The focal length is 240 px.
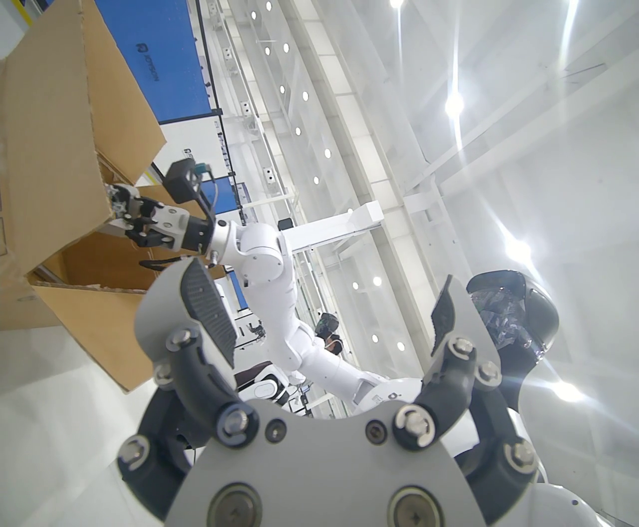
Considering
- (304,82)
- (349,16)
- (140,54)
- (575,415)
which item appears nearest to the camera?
(140,54)

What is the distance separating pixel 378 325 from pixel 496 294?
20.986 ft

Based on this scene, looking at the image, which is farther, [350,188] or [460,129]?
[350,188]

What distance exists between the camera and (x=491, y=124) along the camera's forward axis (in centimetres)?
342.3

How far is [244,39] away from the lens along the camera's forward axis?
611.6 cm

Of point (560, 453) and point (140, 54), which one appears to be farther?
point (560, 453)

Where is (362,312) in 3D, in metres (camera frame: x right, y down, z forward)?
(1.057, 1.387, 6.845)

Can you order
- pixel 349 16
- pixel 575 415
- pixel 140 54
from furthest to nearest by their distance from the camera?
pixel 349 16, pixel 575 415, pixel 140 54

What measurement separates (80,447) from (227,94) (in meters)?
7.389

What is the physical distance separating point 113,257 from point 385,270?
5.626m

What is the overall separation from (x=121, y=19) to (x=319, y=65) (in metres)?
4.784

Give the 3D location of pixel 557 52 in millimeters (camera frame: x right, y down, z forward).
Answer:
(2732, -2497, 2399)

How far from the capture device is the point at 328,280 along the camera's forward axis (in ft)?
24.091

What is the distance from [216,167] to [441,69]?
3.898m

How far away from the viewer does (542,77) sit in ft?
8.729

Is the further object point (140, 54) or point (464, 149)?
point (464, 149)

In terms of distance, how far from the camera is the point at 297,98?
6105 millimetres

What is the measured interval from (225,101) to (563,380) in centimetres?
883.7

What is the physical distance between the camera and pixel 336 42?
5158 mm

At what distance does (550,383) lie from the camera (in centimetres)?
349.9

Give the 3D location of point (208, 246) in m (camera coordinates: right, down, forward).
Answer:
(-0.191, -0.028, 0.385)

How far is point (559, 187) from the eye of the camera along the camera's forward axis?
2929mm

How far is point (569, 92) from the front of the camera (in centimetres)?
249.1
